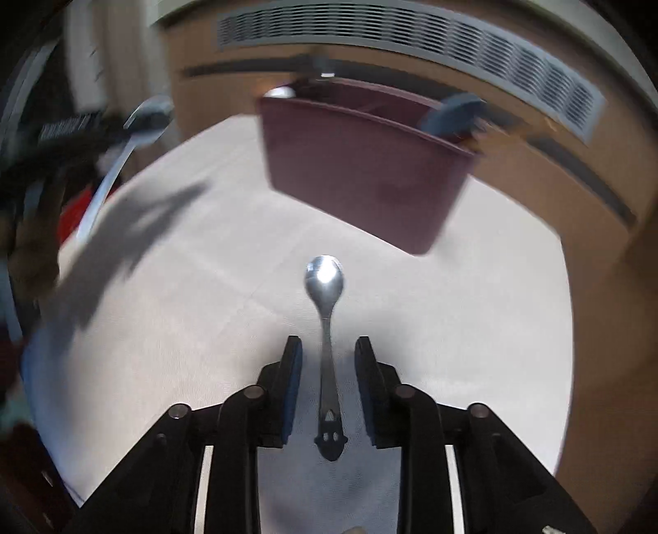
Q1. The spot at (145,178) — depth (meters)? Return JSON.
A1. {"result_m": 0.287}

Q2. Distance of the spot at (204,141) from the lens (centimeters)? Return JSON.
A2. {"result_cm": 34.1}

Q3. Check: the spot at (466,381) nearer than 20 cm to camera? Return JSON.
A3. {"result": true}

